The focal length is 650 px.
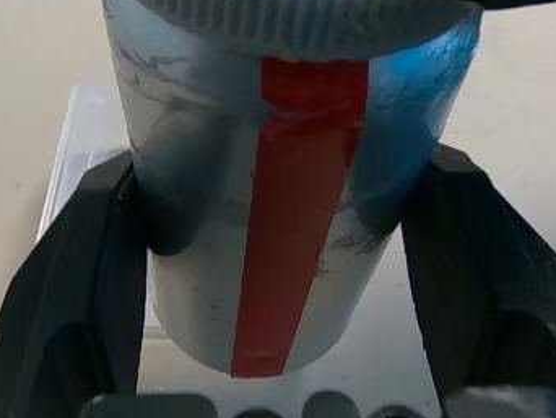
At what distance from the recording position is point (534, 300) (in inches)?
3.29

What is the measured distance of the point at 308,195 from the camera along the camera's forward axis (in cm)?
8.9

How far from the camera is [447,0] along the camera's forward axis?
0.066 metres

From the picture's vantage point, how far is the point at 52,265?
85mm

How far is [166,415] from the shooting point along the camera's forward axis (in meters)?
0.066

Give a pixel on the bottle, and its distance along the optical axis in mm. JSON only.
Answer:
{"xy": [290, 218], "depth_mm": 92}

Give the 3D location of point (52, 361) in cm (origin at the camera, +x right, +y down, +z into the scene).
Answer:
(-2.7, 1.8, 7.6)

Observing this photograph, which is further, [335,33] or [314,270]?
[314,270]

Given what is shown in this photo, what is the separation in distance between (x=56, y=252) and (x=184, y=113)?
27 millimetres

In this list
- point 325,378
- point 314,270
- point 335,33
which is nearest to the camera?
point 335,33

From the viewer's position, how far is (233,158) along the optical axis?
85mm

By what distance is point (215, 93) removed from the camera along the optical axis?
77mm

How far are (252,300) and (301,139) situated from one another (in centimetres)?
3.8

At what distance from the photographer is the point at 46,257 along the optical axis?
0.087 m

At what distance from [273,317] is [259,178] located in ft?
0.120

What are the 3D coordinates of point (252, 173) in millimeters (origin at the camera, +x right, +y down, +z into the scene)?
(-3, -5, 86)

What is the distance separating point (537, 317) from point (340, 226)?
0.028m

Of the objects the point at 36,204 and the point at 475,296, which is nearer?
the point at 475,296
